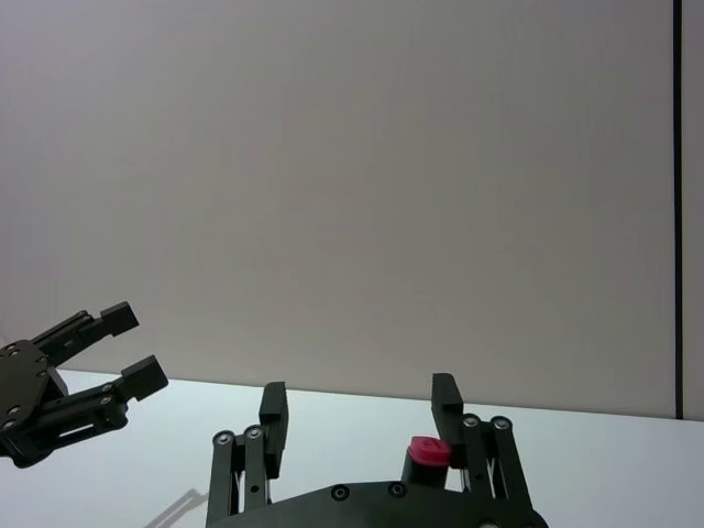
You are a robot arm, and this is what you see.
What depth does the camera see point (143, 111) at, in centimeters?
45.7cm
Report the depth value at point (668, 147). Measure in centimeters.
27.6cm
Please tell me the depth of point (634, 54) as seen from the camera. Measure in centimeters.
26.6cm
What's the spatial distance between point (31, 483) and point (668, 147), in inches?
25.9in
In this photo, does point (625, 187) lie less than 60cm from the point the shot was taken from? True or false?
true
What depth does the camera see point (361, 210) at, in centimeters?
39.0cm
